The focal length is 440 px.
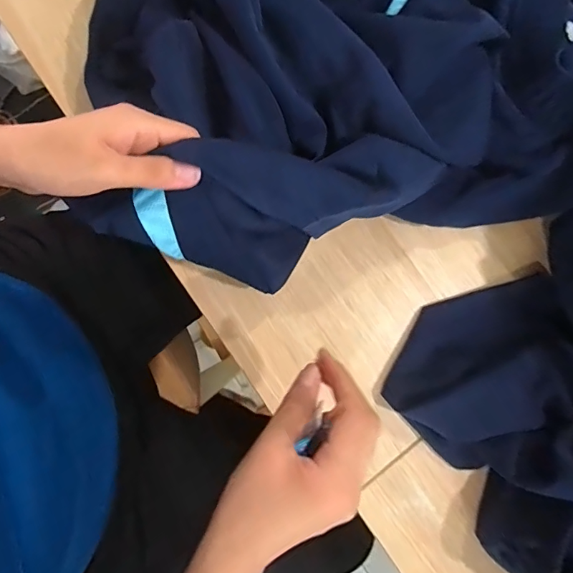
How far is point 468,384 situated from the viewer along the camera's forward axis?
40.6 centimetres

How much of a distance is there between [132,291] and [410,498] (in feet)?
1.07

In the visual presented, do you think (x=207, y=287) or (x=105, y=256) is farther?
(x=105, y=256)

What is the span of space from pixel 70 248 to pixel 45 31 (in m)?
0.23

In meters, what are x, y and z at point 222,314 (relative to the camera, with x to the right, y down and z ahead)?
(-0.060, 0.020, 0.402)

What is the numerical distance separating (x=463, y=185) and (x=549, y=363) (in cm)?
16.1

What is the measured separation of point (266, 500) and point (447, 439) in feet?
0.63

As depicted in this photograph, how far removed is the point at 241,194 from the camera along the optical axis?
28.2 centimetres

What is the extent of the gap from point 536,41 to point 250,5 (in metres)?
0.23

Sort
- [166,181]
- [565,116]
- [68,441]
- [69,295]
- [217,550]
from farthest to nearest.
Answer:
[69,295] → [565,116] → [68,441] → [217,550] → [166,181]

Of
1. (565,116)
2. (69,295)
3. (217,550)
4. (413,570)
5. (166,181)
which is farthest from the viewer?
(69,295)

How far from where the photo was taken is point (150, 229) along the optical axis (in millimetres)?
269

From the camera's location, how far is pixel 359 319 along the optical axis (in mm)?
418

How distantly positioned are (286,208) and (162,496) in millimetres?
309

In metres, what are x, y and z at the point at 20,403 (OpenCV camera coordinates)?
(-0.153, 0.064, 0.252)

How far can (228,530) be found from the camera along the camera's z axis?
0.28 m

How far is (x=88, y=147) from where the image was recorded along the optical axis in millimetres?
227

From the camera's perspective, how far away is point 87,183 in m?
0.24

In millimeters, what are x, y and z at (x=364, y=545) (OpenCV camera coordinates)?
(82, 288, 598)

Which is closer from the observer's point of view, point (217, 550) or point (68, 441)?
point (217, 550)

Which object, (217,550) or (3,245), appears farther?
(3,245)

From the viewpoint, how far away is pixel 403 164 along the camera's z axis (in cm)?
33.3

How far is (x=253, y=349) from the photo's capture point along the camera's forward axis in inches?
16.01
